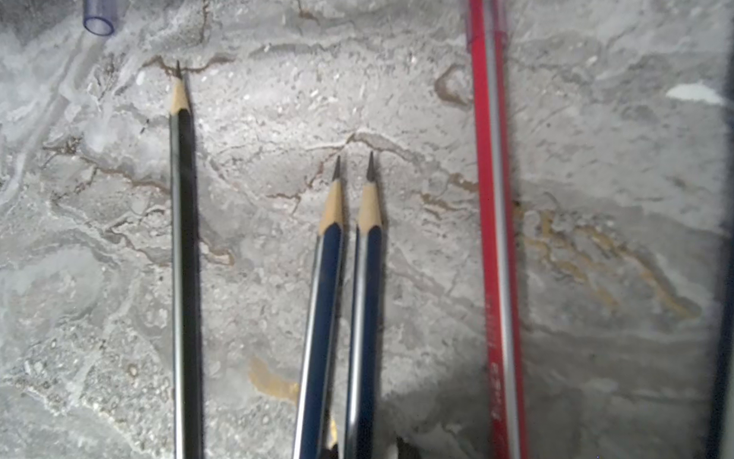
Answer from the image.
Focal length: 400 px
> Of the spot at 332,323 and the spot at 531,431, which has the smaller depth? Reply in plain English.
The spot at 531,431, I think.
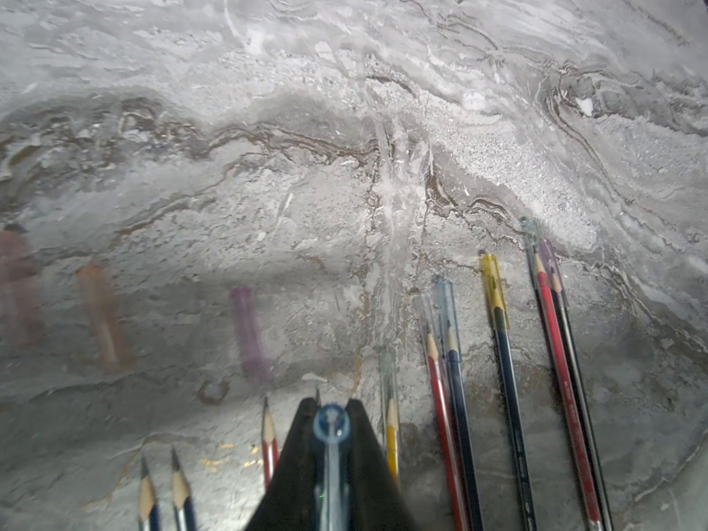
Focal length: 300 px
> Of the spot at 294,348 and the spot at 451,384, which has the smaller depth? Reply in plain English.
The spot at 294,348, I think.
